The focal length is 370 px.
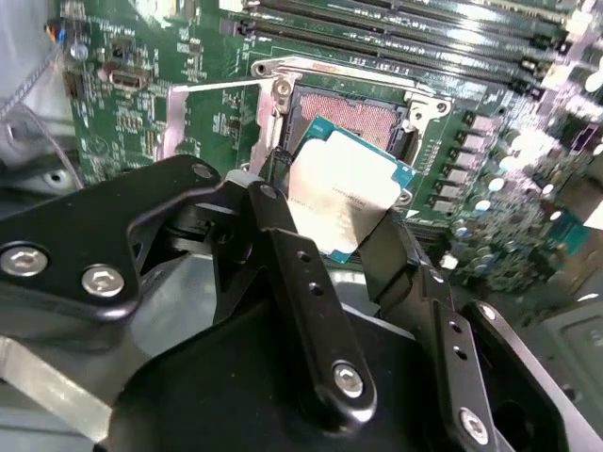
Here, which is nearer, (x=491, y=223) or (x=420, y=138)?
(x=420, y=138)

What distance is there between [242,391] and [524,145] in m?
0.200

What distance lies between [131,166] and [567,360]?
264 mm

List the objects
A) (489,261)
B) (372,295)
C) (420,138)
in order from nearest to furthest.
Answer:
(372,295)
(420,138)
(489,261)

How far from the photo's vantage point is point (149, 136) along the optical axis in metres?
0.204

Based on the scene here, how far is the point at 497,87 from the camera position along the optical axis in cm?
18.6

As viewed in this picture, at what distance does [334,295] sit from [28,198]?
25.4cm

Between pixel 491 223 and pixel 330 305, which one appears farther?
pixel 491 223

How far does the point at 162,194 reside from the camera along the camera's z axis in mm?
90

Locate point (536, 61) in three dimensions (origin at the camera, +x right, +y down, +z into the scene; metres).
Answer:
(0.110, -0.076, 0.171)

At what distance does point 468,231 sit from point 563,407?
0.528ft

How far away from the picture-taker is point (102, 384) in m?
0.058

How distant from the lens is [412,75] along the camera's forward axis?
182 millimetres

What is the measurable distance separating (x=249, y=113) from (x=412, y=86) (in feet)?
0.276

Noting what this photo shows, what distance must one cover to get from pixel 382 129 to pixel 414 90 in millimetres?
24

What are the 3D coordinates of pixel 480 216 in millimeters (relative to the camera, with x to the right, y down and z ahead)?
(112, -5, 231)

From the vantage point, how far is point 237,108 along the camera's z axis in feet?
0.638

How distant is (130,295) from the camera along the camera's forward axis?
0.207 feet

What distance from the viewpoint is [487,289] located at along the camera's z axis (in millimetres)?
269

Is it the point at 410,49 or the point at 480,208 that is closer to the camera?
the point at 410,49

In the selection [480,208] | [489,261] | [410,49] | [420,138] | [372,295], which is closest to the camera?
[372,295]

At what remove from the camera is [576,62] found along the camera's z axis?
0.581 feet

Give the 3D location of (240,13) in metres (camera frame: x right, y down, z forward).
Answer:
(-0.026, -0.090, 0.158)
